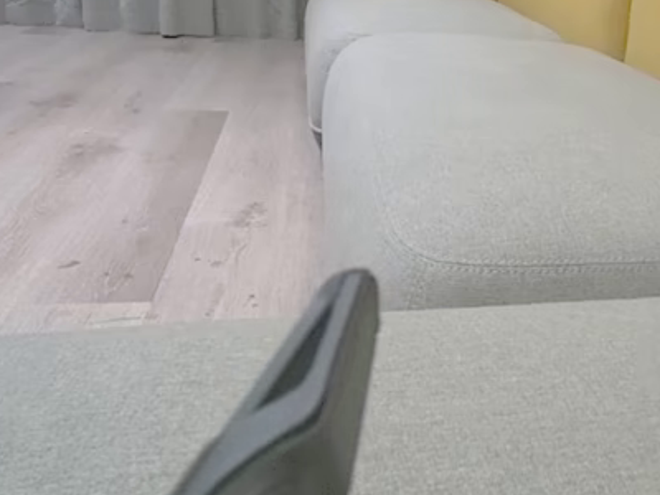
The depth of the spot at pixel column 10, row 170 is 1853mm.
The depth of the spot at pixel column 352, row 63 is 1354mm.
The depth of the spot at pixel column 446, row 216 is 662mm.
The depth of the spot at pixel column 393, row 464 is 307mm.
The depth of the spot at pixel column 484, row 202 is 669mm.
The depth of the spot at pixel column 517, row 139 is 803mm.
